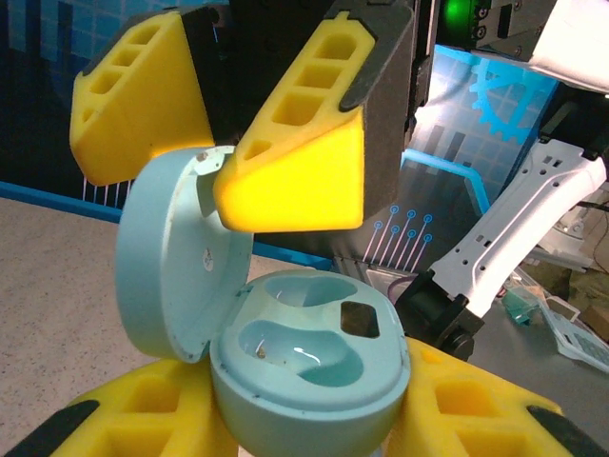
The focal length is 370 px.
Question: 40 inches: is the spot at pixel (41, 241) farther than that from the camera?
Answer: no

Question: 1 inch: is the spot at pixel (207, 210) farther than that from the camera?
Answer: yes

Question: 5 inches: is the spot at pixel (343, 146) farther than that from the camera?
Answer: no

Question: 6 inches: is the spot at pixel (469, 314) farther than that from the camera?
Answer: yes

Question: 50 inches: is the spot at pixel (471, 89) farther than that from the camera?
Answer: no

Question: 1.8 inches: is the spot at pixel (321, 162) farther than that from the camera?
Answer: yes

